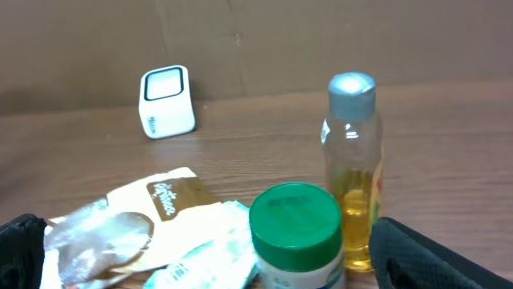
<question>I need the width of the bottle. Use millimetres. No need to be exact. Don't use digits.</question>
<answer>thirty-eight millimetres</answer>
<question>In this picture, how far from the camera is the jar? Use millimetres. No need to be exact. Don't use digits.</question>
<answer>two hundred nineteen millimetres</answer>
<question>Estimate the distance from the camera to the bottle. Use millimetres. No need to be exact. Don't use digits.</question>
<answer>two hundred thirty-one millimetres</answer>
